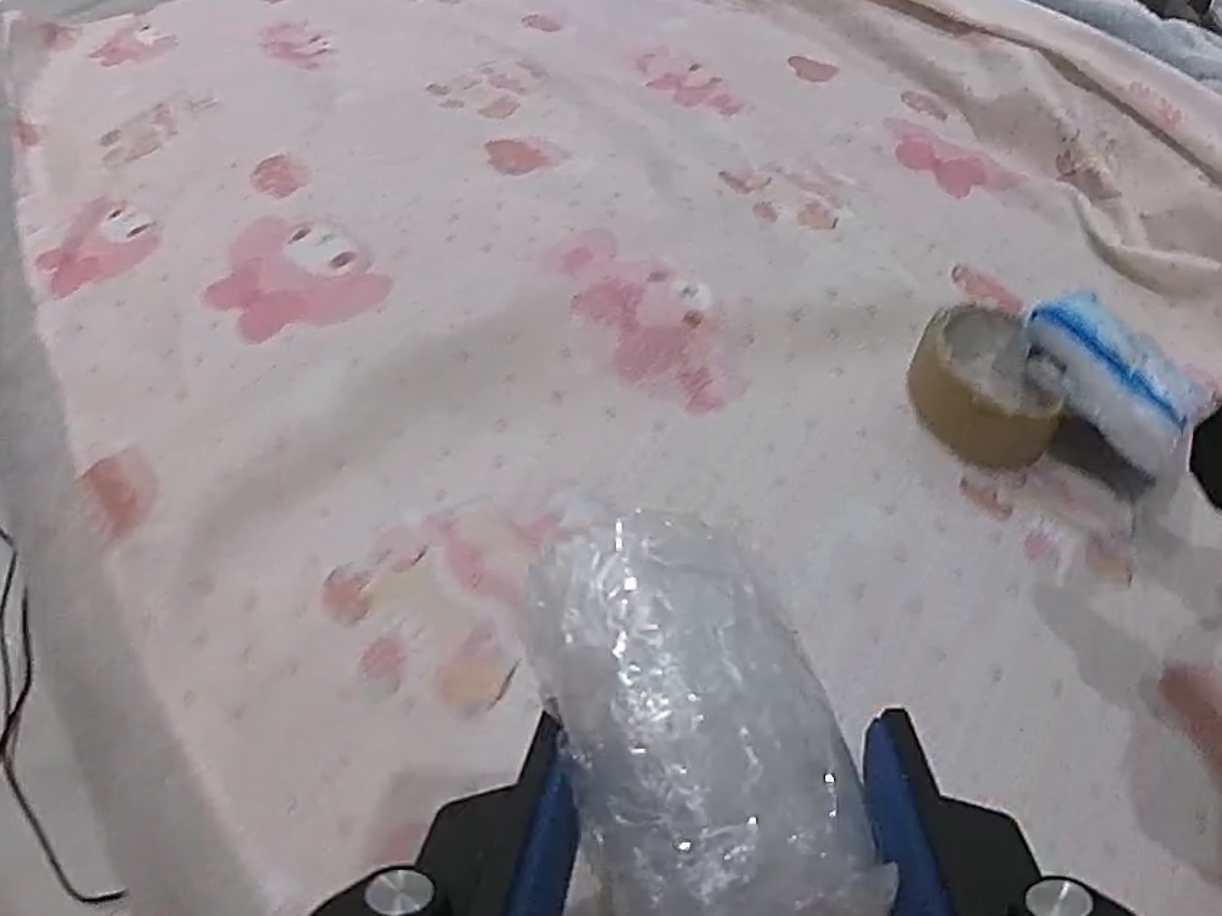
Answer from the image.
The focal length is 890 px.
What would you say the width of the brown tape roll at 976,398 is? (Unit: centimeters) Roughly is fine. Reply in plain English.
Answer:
In reality, the brown tape roll at 976,398 is 3 centimeters wide.
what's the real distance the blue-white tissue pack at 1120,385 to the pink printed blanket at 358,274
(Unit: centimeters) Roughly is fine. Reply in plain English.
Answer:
The distance of the blue-white tissue pack at 1120,385 from the pink printed blanket at 358,274 is about 21 centimeters.
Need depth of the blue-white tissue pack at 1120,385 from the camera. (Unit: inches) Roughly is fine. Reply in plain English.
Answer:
From where the picture was taken, the blue-white tissue pack at 1120,385 is about 8 inches away.
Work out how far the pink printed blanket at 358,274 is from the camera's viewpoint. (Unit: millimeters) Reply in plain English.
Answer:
The distance from the camera to the pink printed blanket at 358,274 is 233 millimeters.
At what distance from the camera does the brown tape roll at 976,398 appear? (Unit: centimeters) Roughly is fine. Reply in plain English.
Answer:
The range from the camera to the brown tape roll at 976,398 is 21 centimeters.
